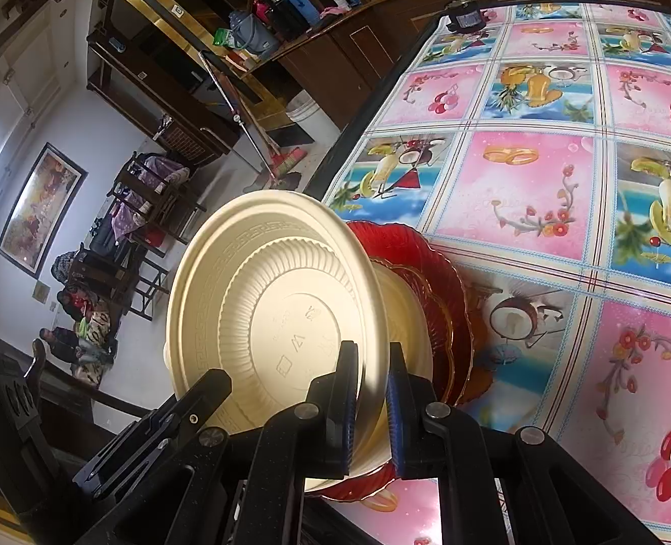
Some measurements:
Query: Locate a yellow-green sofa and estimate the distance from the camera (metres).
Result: I can't answer that: there isn't a yellow-green sofa in the photo.
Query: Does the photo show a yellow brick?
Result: no
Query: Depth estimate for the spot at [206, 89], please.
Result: roughly 3.55m
